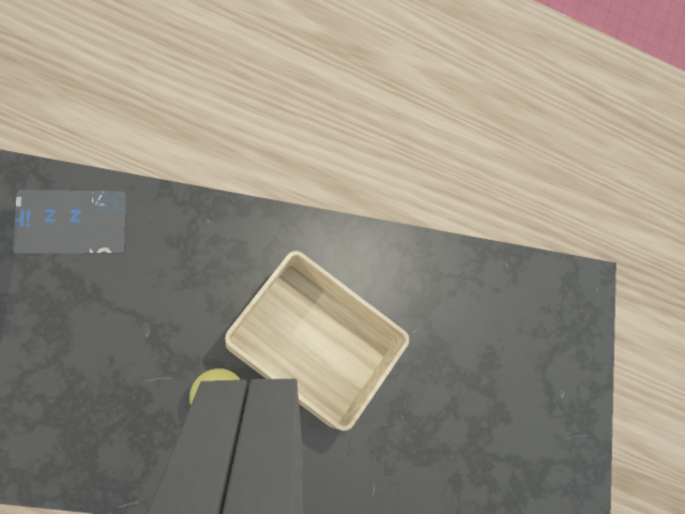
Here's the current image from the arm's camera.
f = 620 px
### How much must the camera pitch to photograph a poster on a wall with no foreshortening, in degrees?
Approximately 74 deg.

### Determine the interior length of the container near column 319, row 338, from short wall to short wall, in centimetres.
Approximately 11.4 centimetres.

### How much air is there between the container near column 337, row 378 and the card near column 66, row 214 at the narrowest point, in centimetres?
Approximately 11.3 centimetres.

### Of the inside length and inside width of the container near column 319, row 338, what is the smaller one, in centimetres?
Approximately 8.7 centimetres.

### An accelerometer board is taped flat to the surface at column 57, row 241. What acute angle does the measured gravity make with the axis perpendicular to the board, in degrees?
Approximately 0 deg.

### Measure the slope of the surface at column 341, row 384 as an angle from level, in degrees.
Approximately 0 deg.

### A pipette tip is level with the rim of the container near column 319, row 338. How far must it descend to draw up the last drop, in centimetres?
Approximately 4.5 centimetres.

